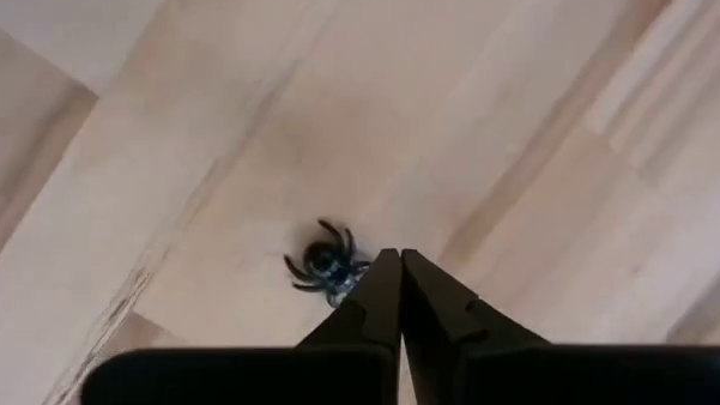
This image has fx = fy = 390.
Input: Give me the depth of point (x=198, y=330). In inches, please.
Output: Approx. 5.4 inches.
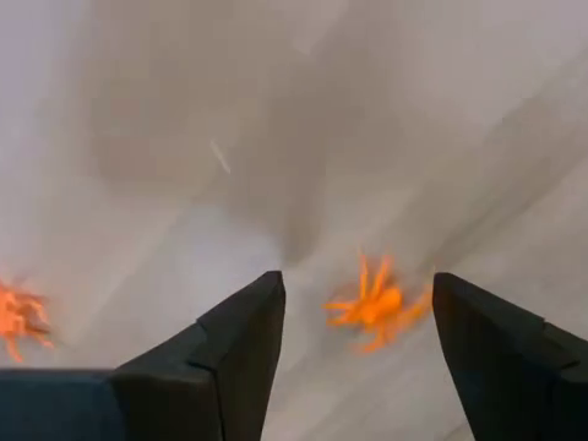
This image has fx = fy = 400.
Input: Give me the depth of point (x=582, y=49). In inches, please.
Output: Approx. 3.2 inches.
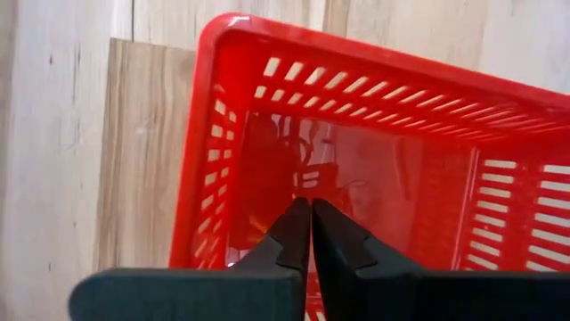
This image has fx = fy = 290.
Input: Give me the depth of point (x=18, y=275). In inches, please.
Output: Approx. 4.3 inches.
